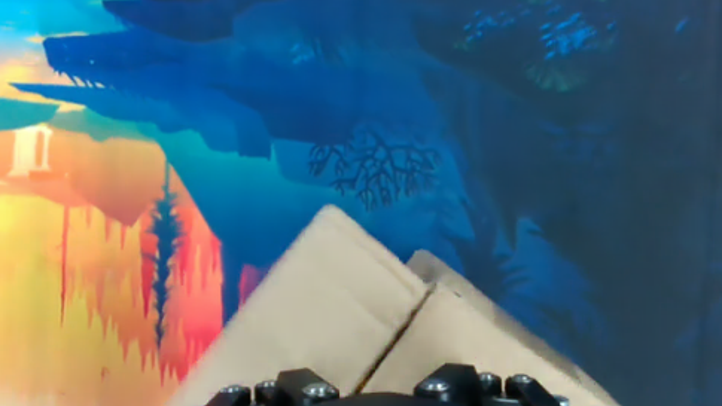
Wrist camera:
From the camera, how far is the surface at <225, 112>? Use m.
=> It's 0.406 m away.
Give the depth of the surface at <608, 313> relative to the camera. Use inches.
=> Close to 16.2 in.
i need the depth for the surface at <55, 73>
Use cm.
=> The depth is 40.5 cm.
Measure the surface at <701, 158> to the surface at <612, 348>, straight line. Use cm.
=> About 13.0 cm apart.
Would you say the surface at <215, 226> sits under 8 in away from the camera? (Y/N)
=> N
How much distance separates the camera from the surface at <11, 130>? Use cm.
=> Roughly 40.6 cm.
